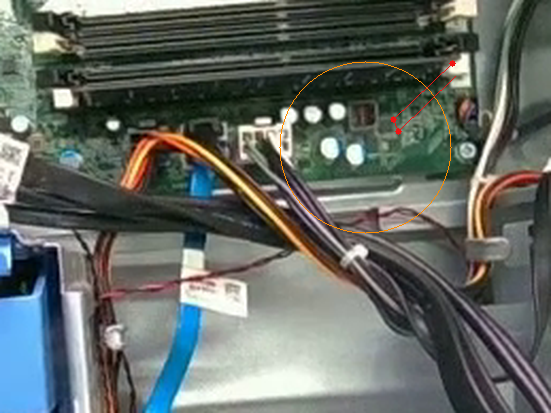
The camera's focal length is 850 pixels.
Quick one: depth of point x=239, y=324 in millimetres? 341 mm
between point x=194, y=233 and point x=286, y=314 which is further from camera point x=286, y=314
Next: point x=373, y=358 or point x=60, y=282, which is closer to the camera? point x=60, y=282
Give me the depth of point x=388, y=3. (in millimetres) 334 mm
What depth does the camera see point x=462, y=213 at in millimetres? 344 mm
